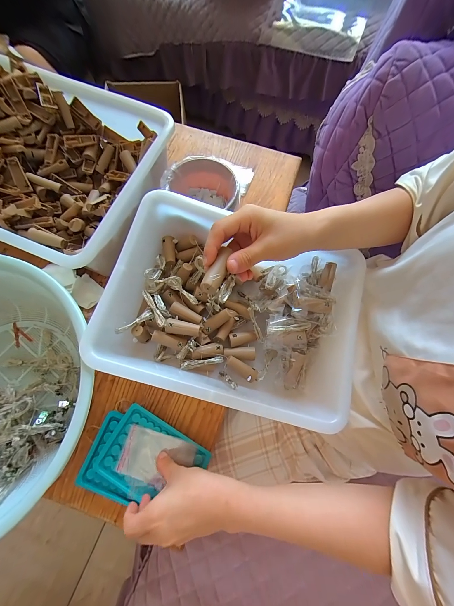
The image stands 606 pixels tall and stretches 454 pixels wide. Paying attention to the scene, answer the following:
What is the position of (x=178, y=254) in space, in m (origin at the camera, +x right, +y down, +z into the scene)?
(-0.080, -0.081, 0.389)

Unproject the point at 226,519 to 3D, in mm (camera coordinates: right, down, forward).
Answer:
(0, 222, 240)

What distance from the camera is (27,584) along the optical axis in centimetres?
71.5

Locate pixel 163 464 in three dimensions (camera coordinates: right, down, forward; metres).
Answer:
(-0.083, 0.210, 0.306)

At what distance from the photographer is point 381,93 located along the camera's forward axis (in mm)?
325

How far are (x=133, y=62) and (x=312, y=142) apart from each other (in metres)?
0.805

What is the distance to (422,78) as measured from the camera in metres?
0.306

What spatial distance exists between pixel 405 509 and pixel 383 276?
0.242 metres

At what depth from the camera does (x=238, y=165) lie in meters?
0.476

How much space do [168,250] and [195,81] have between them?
1.049 meters

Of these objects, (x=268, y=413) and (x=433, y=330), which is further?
(x=268, y=413)

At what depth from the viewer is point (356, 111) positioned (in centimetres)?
35.3

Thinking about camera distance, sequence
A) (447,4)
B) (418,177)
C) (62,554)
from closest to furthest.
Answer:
(418,177)
(447,4)
(62,554)

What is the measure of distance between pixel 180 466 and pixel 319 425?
178 mm

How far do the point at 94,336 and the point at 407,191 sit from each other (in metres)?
0.428

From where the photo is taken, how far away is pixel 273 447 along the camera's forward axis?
14.10 inches

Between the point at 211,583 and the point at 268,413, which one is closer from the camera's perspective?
the point at 268,413

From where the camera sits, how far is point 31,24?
2.372 ft

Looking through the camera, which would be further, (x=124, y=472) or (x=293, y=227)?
(x=124, y=472)

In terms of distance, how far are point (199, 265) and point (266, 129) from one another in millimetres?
1039

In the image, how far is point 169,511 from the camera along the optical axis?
246 mm

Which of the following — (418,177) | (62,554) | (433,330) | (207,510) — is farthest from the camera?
(62,554)

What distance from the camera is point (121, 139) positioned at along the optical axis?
0.417 metres
